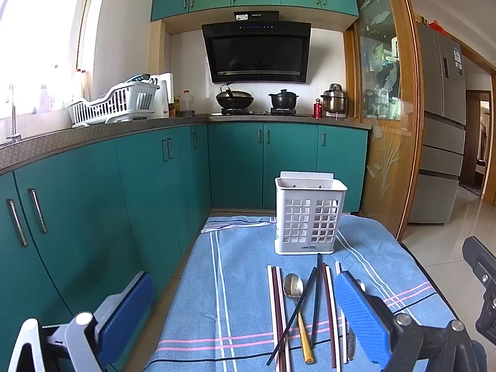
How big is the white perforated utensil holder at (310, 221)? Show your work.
Real span: about 18.7 cm
Edges: (310, 254), (311, 172)
Apparent span = sqrt((311 - 310)^2 + (254 - 172)^2) = 82 px
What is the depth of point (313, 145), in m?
1.611
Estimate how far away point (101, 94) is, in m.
1.053
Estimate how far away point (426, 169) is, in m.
1.390
